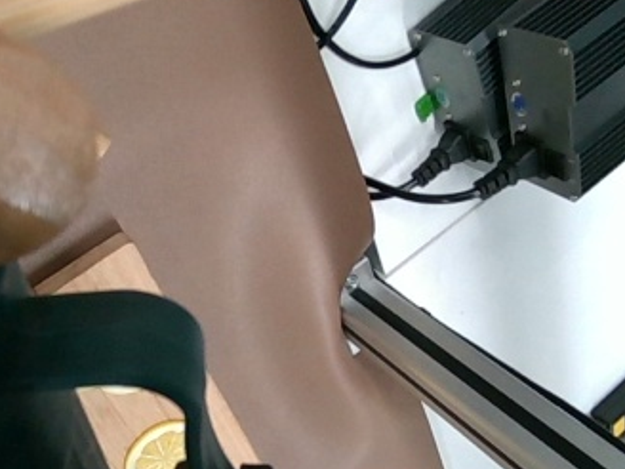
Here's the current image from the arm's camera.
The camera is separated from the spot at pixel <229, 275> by 0.482 meters.
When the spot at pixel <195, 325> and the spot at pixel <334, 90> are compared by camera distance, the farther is the spot at pixel <334, 90>.
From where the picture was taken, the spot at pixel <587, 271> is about 0.795 meters away.
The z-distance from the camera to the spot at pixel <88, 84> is 0.381 meters.
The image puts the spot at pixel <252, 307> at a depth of 0.504 meters.
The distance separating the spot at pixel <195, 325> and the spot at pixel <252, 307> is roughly 0.373 meters.
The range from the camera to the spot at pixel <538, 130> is 0.486 meters.
